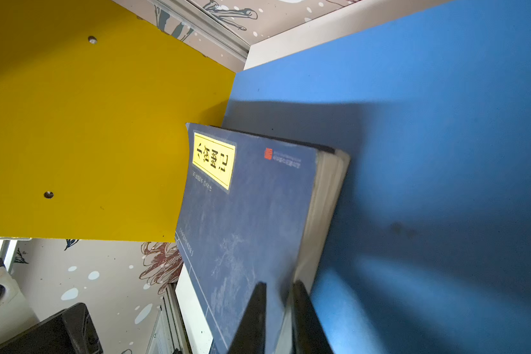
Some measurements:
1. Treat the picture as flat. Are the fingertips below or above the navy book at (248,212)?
below
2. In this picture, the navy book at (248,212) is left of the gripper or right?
left
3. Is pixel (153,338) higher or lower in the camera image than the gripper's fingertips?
lower
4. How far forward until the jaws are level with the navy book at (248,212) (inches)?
1.7 in
